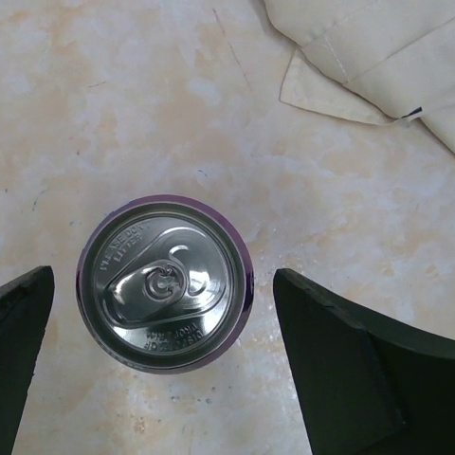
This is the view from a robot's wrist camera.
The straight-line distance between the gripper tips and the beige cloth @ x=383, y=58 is 19 cm.
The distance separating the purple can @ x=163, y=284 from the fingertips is 3 cm.
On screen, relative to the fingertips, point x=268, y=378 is lower.
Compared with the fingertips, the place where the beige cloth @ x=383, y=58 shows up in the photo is higher.
